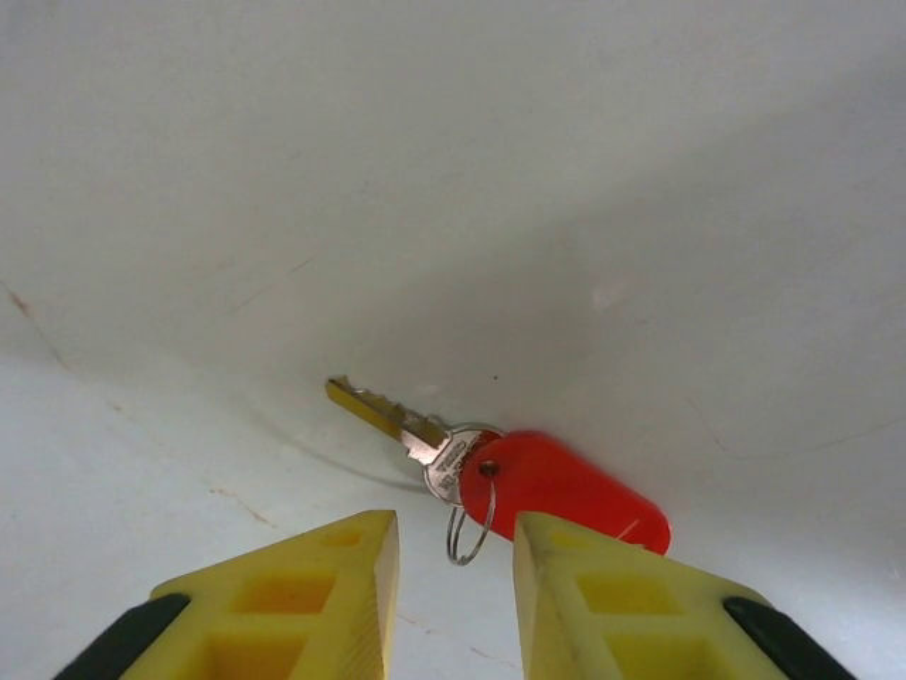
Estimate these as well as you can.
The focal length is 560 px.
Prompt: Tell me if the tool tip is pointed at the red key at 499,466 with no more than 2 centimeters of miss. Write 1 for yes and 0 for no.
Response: 1

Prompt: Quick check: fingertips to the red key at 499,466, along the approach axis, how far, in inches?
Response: 0.5 inches or so.

